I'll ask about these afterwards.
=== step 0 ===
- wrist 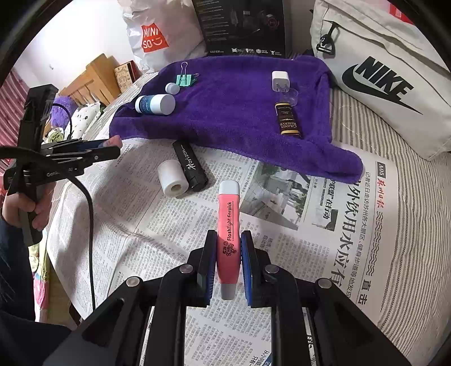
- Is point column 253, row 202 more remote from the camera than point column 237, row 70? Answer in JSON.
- {"result": false}
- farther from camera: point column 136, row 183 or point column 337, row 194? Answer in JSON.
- {"result": "point column 136, row 183"}
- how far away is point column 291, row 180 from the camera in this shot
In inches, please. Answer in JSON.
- {"result_in": 6.8}
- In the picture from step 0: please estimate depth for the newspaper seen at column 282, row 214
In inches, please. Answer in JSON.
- {"result_in": 6.3}
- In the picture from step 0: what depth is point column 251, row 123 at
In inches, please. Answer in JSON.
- {"result_in": 8.4}
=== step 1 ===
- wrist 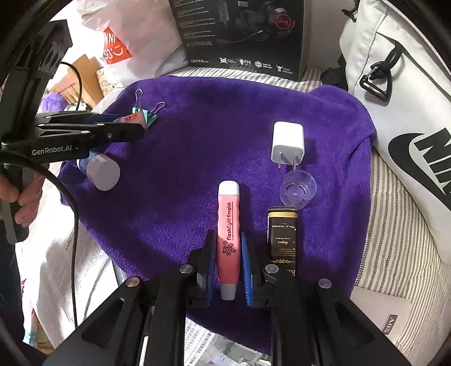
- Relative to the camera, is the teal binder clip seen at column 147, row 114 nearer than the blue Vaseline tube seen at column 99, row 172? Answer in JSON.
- {"result": false}
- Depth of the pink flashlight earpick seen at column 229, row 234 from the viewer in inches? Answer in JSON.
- {"result_in": 4.5}
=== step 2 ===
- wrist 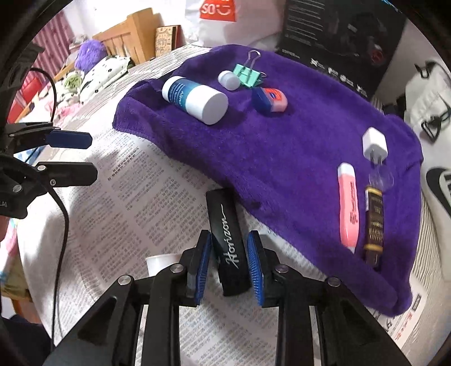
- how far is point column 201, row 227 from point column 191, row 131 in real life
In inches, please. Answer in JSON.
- {"result_in": 3.9}
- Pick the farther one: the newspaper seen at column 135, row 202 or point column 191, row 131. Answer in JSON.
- {"result": "point column 191, row 131"}
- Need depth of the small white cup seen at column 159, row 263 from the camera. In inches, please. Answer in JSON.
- {"result_in": 3.8}
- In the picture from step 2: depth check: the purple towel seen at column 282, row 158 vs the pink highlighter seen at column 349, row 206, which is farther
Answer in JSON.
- {"result": "purple towel"}
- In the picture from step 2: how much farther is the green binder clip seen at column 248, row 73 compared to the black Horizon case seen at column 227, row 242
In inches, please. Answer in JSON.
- {"result_in": 3.0}
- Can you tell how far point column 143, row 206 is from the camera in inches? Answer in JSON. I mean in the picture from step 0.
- {"result_in": 7.5}
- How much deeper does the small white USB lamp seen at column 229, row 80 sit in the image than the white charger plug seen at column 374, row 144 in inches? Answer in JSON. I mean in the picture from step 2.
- {"result_in": 1.9}
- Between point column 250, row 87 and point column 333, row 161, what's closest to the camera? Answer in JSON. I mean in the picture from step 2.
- {"result": "point column 333, row 161"}
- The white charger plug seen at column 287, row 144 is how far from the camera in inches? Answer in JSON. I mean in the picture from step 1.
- {"result_in": 5.1}
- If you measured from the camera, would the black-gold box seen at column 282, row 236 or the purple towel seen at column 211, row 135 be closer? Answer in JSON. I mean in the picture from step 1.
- {"result": "black-gold box"}
